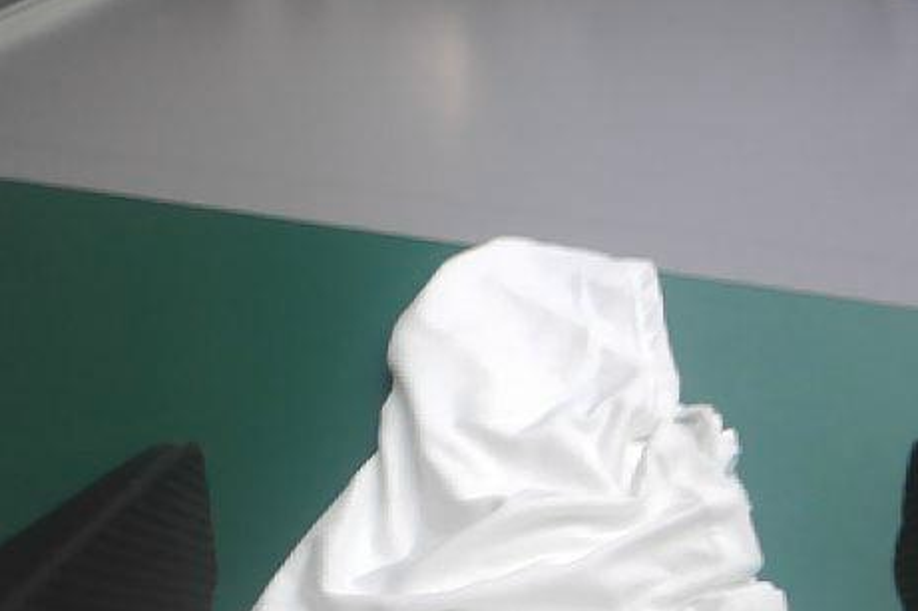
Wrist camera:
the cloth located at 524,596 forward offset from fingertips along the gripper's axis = 0.252 m
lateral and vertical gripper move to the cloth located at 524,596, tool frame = left: 0.008 m and down: 0.224 m
